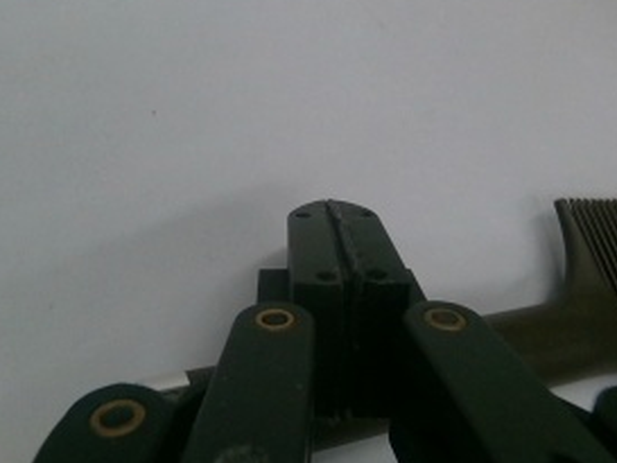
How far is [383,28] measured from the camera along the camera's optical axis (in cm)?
14.5

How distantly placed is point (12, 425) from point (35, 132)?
61 millimetres

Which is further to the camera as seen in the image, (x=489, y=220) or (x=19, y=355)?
(x=489, y=220)

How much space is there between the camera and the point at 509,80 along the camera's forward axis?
0.154m

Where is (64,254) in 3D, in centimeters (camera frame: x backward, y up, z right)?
(-9.9, -0.5, -5.1)

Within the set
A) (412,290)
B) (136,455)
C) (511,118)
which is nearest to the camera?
(136,455)

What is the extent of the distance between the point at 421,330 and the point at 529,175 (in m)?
0.091

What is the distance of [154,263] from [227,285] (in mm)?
16

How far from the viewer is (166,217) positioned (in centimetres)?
10.8

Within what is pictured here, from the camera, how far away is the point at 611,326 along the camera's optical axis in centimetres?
11.9

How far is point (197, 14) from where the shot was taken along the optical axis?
0.127 m

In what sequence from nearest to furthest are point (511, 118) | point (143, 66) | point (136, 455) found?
1. point (136, 455)
2. point (143, 66)
3. point (511, 118)

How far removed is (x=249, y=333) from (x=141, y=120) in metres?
0.067

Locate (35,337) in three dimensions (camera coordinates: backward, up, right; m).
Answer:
(-0.093, -0.021, -0.054)

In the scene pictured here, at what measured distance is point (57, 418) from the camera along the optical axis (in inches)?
3.53

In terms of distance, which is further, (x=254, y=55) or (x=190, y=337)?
(x=254, y=55)

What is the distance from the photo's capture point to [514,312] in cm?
11.5

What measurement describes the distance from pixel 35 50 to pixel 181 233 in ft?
0.181

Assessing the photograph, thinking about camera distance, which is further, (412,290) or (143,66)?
(143,66)

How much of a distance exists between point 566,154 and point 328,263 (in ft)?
0.342

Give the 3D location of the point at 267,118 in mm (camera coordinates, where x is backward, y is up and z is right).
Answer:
(-124, 28, -11)

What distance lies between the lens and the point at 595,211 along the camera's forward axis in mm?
147

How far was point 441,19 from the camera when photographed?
0.153m
